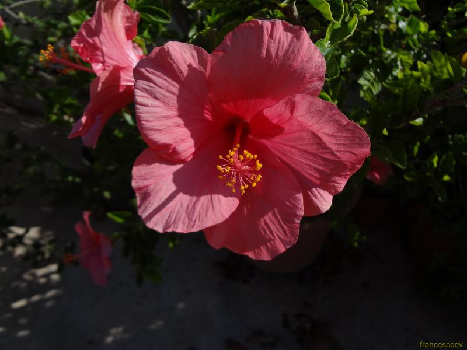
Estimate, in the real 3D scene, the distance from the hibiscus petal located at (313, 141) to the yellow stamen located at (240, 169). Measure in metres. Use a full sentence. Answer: distance from the hibiscus petal located at (313, 141) to the yellow stamen located at (240, 169) is roughly 0.04 meters
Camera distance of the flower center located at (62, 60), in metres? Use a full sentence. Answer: From the lens, the flower center located at (62, 60) is about 0.30 meters away.
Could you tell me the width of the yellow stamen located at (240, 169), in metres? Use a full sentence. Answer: The span of the yellow stamen located at (240, 169) from edge to edge is 0.02 meters.
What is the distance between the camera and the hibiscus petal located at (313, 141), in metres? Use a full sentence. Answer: The hibiscus petal located at (313, 141) is at a depth of 0.25 meters.
